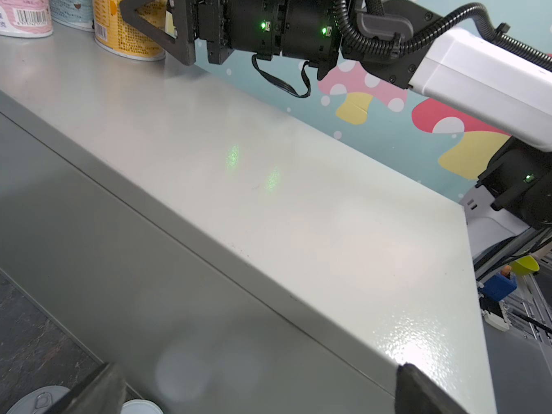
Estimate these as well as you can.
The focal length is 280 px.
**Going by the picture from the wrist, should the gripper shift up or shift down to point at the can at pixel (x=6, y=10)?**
up

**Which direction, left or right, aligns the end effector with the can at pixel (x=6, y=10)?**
left

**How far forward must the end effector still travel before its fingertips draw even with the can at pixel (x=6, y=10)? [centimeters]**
22.9 cm

